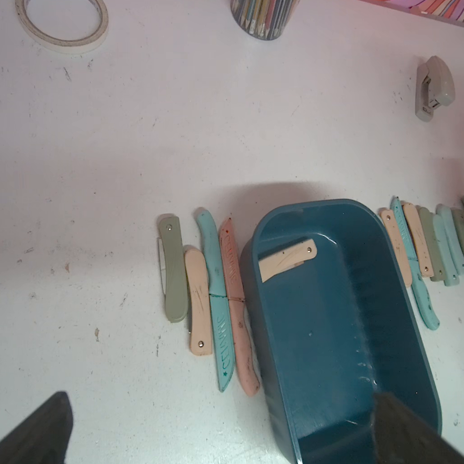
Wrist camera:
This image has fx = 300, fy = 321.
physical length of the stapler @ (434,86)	8.7 cm
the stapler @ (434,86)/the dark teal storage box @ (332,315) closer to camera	The dark teal storage box
